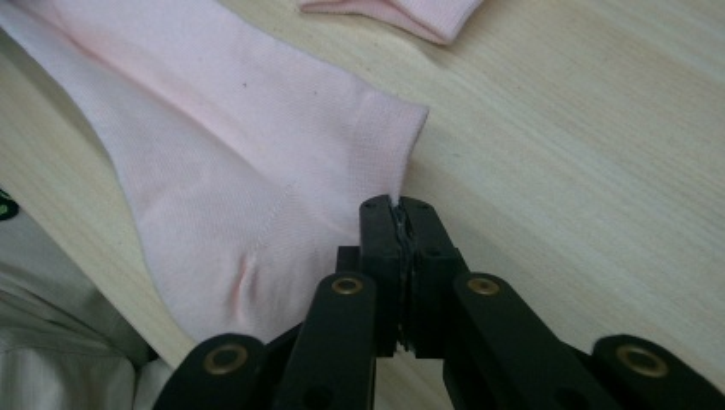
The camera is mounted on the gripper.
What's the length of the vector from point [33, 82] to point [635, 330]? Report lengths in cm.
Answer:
23.9 centimeters.
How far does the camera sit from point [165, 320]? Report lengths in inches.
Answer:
4.8 inches.
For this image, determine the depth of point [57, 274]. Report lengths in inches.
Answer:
8.7 inches.
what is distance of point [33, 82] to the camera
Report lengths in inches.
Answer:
6.0 inches.
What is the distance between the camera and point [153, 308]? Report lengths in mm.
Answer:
127 millimeters.
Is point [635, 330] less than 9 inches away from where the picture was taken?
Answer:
Yes.
